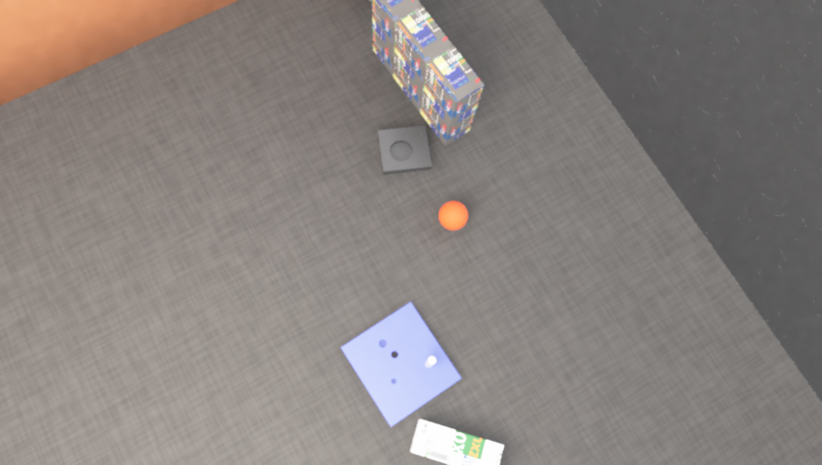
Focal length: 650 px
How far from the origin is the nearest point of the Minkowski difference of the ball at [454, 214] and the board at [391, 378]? 0.11 m
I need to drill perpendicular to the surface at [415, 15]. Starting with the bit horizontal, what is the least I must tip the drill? 90°
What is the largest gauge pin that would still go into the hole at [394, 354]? 0.01 m
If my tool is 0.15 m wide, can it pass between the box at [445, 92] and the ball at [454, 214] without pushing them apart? no
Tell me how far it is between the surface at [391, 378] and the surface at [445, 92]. 0.38 m
